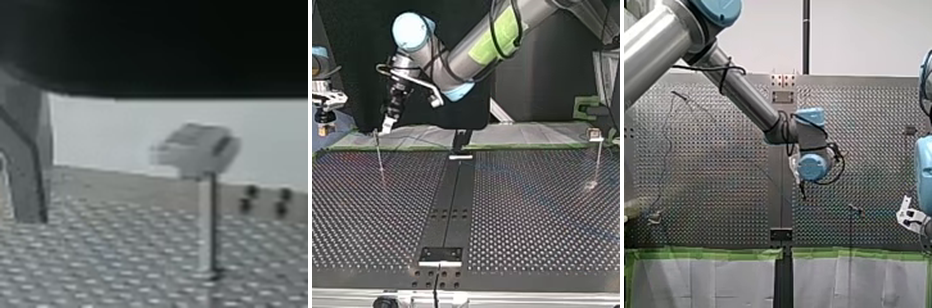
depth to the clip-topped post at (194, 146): 52.9 cm
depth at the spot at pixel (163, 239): 65.5 cm
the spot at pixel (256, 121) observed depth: 120.7 cm
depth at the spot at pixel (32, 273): 61.2 cm
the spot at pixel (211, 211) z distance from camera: 58.6 cm
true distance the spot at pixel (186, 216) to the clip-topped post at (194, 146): 17.3 cm
